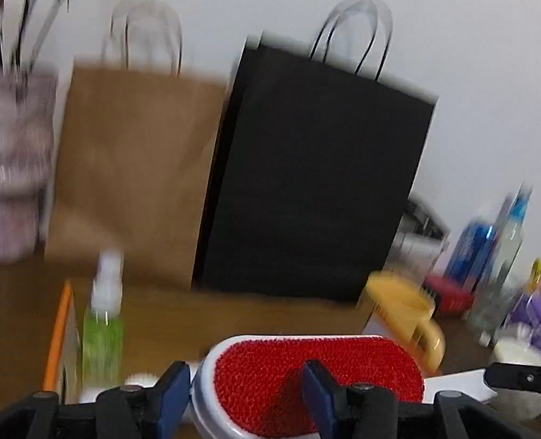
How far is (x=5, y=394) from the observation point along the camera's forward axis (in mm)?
254

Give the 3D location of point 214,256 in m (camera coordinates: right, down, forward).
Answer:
(-0.071, 0.046, 0.504)

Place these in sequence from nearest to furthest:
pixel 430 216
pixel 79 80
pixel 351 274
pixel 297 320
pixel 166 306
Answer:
pixel 166 306 → pixel 297 320 → pixel 79 80 → pixel 351 274 → pixel 430 216

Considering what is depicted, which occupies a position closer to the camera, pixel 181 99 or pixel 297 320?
pixel 297 320

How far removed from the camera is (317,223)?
0.52 m

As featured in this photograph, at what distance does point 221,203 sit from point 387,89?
0.26m

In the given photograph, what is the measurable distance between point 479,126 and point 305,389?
68.6 cm

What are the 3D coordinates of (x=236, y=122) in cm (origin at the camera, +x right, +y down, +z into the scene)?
(-3.8, -11.4, 46.1)

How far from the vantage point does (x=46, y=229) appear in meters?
0.51

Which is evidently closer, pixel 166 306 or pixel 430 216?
pixel 166 306

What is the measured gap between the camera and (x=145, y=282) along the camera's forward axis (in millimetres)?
491

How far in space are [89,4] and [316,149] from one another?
0.37 m

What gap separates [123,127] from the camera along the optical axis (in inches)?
18.66

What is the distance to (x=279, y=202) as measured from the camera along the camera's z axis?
50.2cm

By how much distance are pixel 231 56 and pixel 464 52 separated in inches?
15.74

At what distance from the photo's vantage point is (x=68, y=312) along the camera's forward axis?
11.24 inches

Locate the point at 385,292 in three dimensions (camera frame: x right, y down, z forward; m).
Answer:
(0.146, 0.090, 0.487)

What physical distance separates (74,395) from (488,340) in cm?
63.0

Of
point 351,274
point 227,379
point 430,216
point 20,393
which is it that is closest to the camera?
point 227,379

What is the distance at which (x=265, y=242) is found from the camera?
51.3cm

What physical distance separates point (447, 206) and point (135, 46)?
1.936ft

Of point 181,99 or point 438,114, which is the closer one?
point 181,99

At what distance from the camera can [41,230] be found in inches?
19.86
